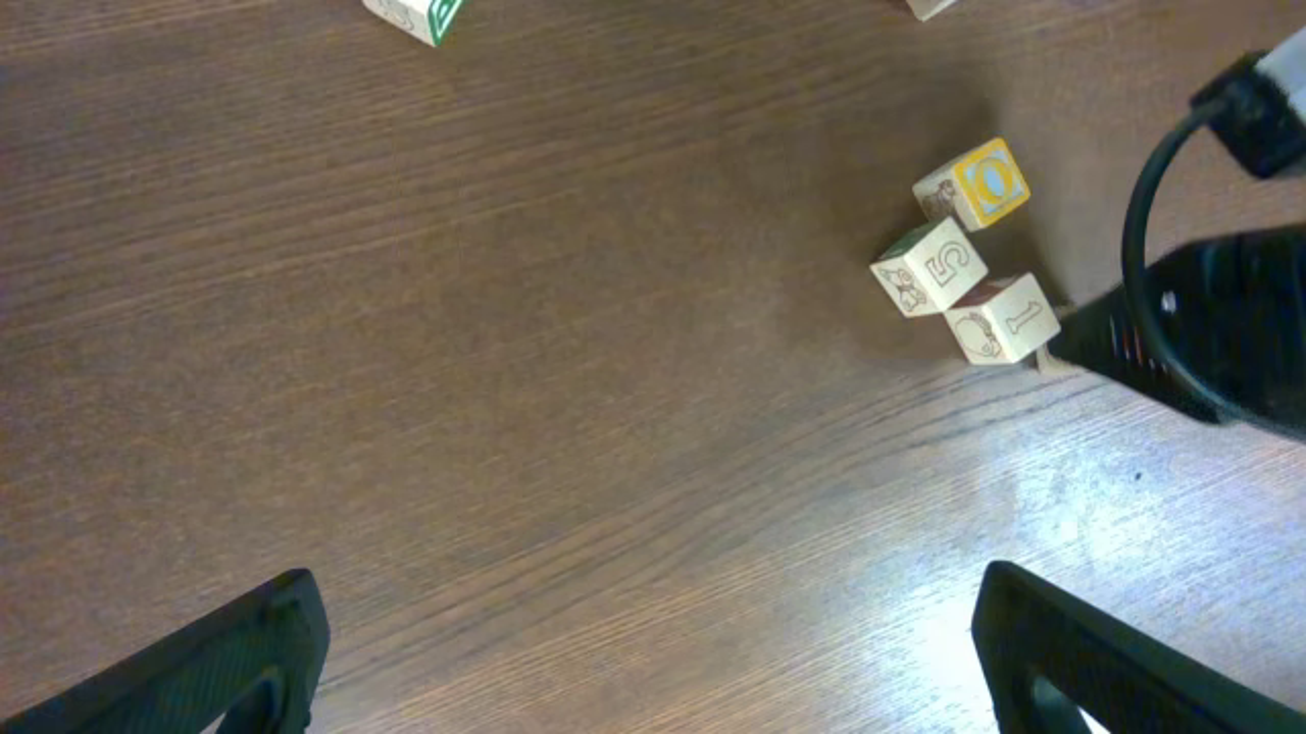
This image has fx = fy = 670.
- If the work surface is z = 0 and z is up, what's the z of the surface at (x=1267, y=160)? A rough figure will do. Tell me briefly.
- The surface at (x=1267, y=160) is 10 cm above the work surface.
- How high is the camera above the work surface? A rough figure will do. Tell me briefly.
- The lens's height over the work surface is 28 cm.
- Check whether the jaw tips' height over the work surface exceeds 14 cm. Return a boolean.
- True
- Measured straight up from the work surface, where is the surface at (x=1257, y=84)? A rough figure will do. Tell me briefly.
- The surface at (x=1257, y=84) is 10 cm above the work surface.
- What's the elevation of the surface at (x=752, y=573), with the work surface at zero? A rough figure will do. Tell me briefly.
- The surface at (x=752, y=573) is 0 cm above the work surface.
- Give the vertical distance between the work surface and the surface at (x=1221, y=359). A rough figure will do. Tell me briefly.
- Relative to the work surface, the height of the surface at (x=1221, y=359) is 10 cm.
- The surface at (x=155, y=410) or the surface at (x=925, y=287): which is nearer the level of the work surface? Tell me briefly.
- The one that's lower is the surface at (x=155, y=410).
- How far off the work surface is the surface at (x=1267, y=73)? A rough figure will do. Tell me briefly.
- Relative to the work surface, the height of the surface at (x=1267, y=73) is 11 cm.
